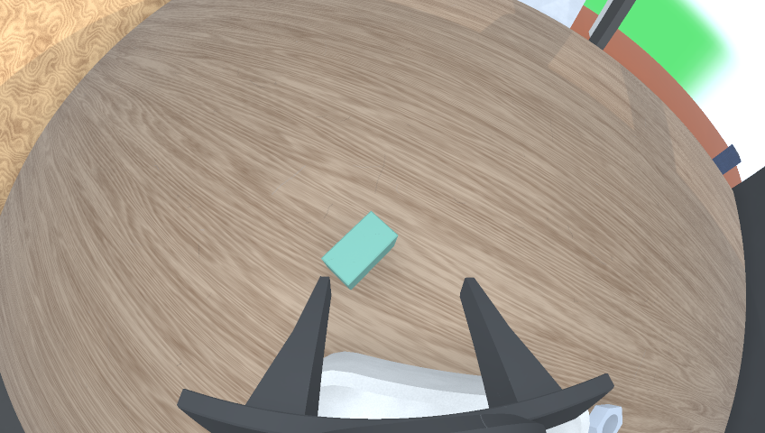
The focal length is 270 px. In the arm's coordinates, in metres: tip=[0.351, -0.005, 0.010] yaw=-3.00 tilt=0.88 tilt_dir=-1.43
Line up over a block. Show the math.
Block: at (360, 250)
Spot straight below the gripper: (385, 299)
Offset right in the image ~ -0.017 m
Offset up in the image ~ 0.025 m
Image right, in the arm's axes = (cos(yaw), sin(yaw)) = (cos(-3.00), sin(-3.00)) = (-0.990, -0.141)
Image up, in the arm's axes = (-sin(yaw), cos(yaw)) = (0.141, -0.990)
Move = offset right * image right + offset up * image up = -0.017 * (-0.990, -0.141) + 0.025 * (0.141, -0.990) = (0.020, -0.022) m
New position = tip + move = (0.351, -0.005) + (0.020, -0.022) = (0.371, -0.027) m
Length of the move = sqrt(0.020**2 + (-0.022)**2) = 0.030 m
Lined up before moving (within 0.02 m)? 0.030 >= 0.02, so no
